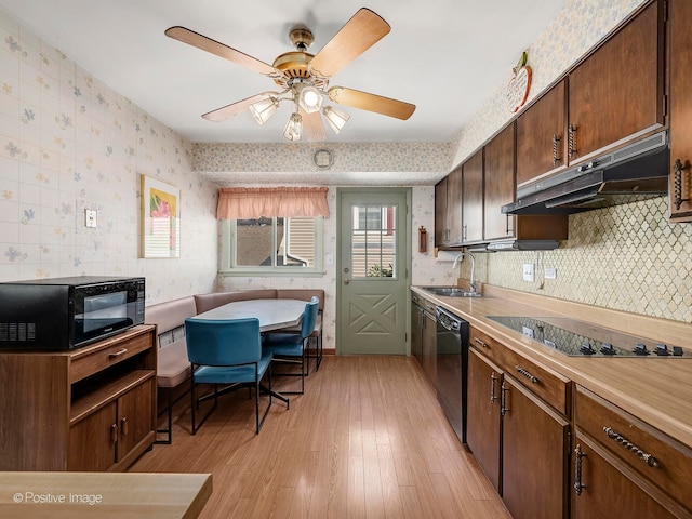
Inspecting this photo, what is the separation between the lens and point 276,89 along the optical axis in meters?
2.53

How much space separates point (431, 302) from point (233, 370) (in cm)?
179

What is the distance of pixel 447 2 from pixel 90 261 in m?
2.68

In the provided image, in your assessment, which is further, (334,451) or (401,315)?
(401,315)

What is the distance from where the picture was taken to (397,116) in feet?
6.98

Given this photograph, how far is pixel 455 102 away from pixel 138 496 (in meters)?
3.01

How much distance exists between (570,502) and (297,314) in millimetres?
2186

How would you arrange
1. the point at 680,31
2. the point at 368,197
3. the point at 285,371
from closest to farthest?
the point at 680,31 → the point at 285,371 → the point at 368,197

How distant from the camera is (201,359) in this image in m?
2.25

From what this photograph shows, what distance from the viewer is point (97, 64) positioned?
2158 mm

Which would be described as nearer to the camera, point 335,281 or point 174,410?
point 174,410

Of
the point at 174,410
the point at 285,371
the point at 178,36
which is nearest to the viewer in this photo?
the point at 178,36

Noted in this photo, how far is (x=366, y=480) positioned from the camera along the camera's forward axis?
1869mm

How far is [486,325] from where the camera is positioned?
1.82 meters

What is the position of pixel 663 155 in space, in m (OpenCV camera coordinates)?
(1.11, -0.37, 1.14)

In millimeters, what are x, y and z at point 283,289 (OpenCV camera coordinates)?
(-797, 381, 4195)

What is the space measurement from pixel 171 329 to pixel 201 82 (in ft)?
6.80

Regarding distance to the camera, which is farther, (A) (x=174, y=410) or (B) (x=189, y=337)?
(A) (x=174, y=410)

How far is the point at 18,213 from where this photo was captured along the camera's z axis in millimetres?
1762

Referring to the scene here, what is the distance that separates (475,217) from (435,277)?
4.93ft

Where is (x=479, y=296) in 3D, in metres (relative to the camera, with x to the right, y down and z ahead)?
(1.28, 0.36, 3.13)

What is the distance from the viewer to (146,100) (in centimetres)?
266

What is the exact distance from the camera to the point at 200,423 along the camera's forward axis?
8.08 feet
